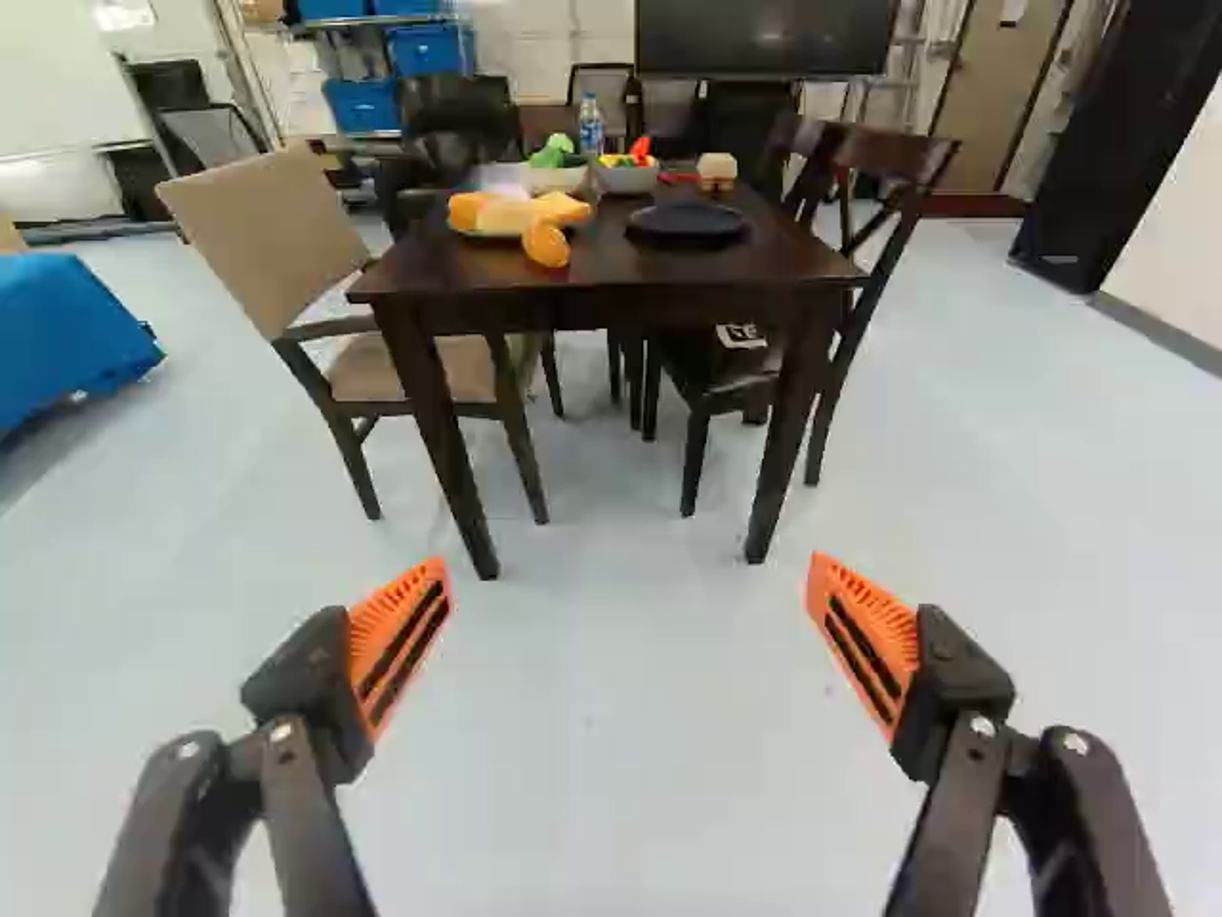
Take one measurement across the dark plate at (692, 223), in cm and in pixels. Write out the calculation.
Actual size: about 23.4 cm
Opposite edges: (629, 223), (747, 223)
Size in pixels = 747 - 629 = 118 px
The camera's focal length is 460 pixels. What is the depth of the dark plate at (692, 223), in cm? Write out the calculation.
Distance = focal length * actual size / size in pixels = 460 * 23.4 / 118 = 91.2 cm
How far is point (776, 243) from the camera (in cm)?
83.3
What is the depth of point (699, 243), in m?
0.838
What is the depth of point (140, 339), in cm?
193.5
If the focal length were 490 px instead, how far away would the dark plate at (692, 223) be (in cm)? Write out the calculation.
Distance = focal length * actual size / size in pixels = 490 * 23.4 / 118 = 97.2 cm
